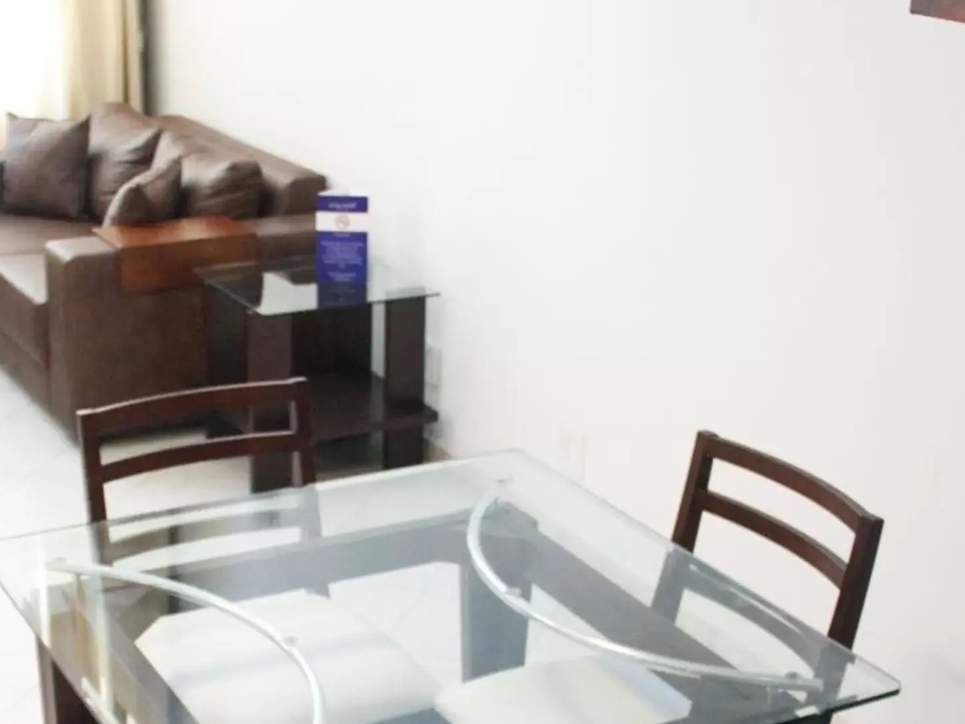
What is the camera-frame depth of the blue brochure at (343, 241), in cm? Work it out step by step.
Opposite edges: (342, 194), (341, 286)
Real size across the view ≈ 25.3 cm
Apparent size = √((342 - 341)² + (286 - 194)²) = 92 px
Focal length ≈ 1630 px
Distance = focal length · real size / apparent size = 1630 · 25.3 / 92 = 448.2 cm
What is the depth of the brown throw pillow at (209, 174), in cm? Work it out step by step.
Opposite edges: (153, 166), (260, 166)
Real size across the view ≈ 32.9 cm
Apparent size = 260 - 153 = 107 px
Distance = focal length · real size / apparent size = 1630 · 32.9 / 107 = 501.2 cm
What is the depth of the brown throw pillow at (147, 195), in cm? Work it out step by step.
Opposite edges: (106, 208), (179, 208)
Real size across the view ≈ 22.0 cm
Apparent size = 179 - 106 = 73 px
Distance = focal length · real size / apparent size = 1630 · 22.0 / 73 = 491.2 cm
